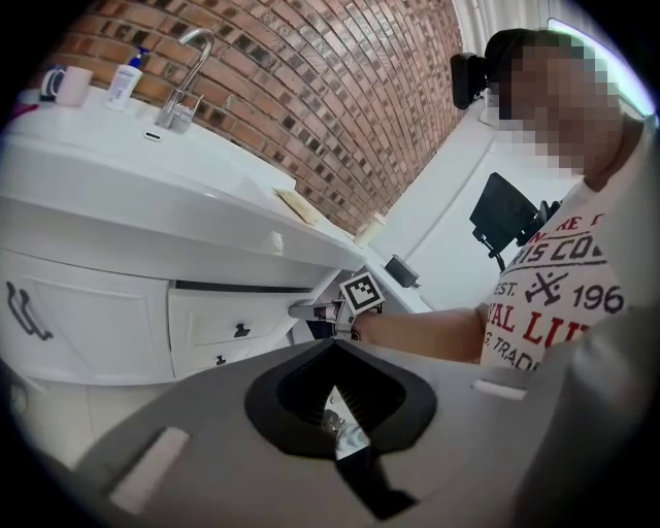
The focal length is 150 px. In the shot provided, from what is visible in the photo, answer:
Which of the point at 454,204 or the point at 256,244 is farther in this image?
the point at 454,204

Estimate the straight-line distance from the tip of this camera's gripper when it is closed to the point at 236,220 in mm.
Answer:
150

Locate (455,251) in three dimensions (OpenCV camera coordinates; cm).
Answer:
(91.2, -7.5, 98.0)

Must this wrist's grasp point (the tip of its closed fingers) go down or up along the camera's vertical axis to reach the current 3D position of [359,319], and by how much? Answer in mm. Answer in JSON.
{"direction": "down", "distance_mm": 55}

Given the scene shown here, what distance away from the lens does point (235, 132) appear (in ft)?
1.312

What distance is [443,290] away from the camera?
0.984 metres

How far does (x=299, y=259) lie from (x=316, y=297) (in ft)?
0.717

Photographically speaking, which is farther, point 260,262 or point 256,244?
point 260,262

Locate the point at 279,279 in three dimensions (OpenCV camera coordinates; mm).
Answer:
(-105, 38, 302)

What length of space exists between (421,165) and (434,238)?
689 millimetres

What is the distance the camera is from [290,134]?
0.512 m

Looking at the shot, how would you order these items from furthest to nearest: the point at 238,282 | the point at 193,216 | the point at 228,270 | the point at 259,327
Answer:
the point at 259,327 → the point at 238,282 → the point at 228,270 → the point at 193,216

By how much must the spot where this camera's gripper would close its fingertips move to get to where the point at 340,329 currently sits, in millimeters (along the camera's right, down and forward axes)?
(8, 76, 170)

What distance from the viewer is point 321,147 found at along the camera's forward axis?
625mm

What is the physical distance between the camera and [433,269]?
1049mm

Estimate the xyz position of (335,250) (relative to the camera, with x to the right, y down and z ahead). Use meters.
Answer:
(0.006, -0.021, 0.284)

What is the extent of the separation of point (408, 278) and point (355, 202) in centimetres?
61.4

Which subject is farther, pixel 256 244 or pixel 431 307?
pixel 431 307

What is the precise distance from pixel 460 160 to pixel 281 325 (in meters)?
1.788

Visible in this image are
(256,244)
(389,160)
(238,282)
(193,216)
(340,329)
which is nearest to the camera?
(193,216)

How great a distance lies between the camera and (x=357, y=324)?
0.275 m

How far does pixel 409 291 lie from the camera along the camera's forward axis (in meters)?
0.801

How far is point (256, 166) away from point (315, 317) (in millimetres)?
567

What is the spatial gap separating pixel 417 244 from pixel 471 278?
0.485 meters

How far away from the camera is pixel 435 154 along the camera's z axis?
1.145m

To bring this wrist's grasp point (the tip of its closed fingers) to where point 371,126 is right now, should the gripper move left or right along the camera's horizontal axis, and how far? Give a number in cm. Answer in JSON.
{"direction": "right", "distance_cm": 20.3}

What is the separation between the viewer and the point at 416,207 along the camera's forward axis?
119.9cm
